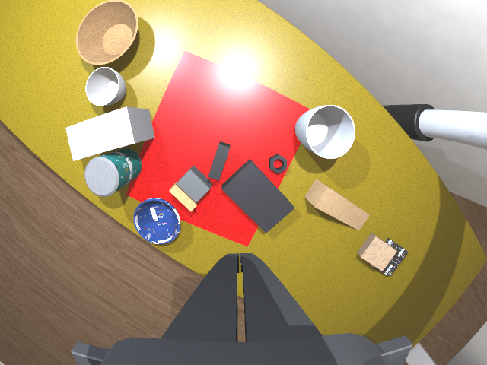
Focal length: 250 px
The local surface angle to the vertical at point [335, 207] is 69°.
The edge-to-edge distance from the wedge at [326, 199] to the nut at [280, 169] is 71 millimeters.
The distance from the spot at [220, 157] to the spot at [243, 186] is 75 millimeters.
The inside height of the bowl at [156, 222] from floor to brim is 39 millimeters.
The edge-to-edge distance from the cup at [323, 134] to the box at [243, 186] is 89 millimeters.
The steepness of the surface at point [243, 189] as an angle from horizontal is 0°.
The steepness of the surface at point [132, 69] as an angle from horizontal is 0°.
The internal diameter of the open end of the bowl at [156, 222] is 88 millimeters.
